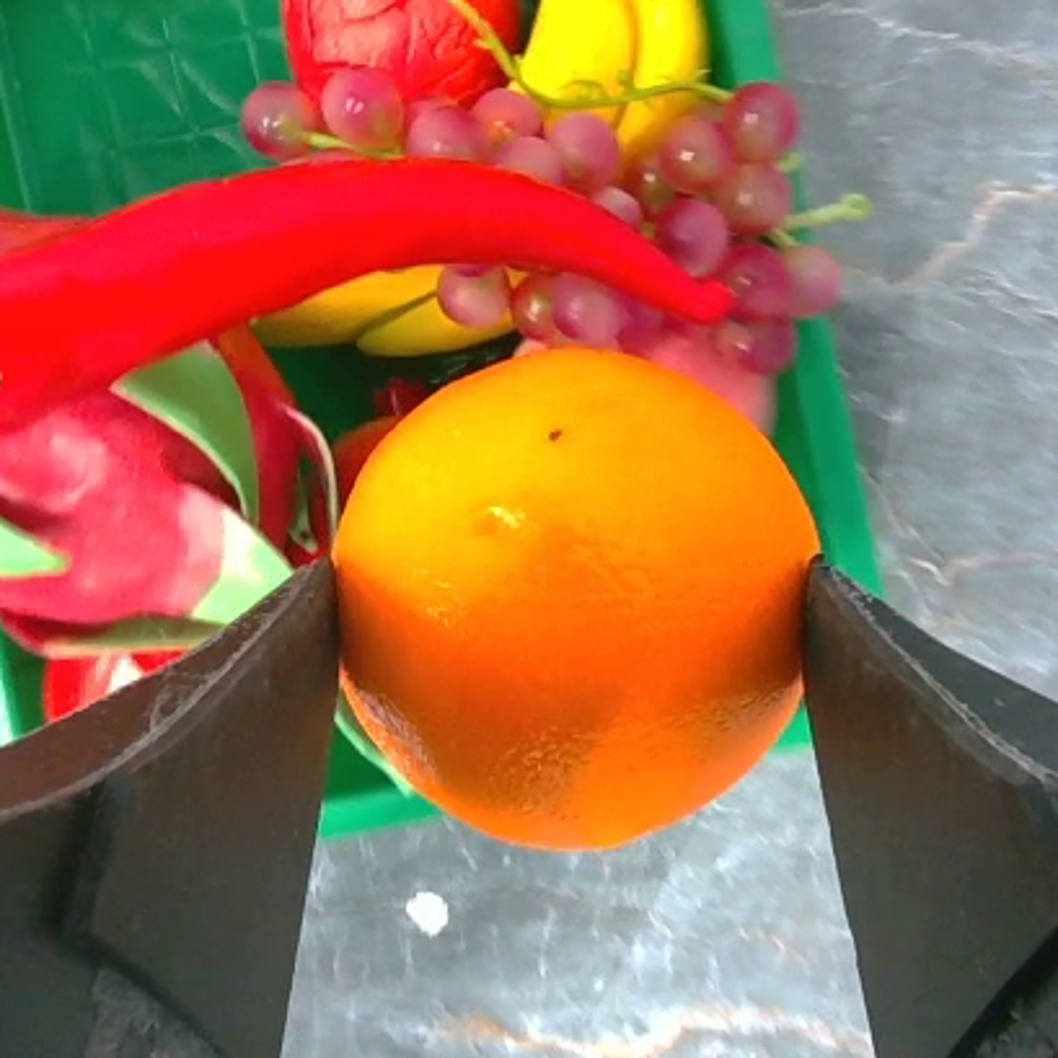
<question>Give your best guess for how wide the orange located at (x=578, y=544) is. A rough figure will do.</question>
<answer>65 mm.</answer>
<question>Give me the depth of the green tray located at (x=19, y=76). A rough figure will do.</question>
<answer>323 mm.</answer>
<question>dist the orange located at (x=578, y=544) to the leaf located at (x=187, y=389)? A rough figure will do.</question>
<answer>113 mm.</answer>
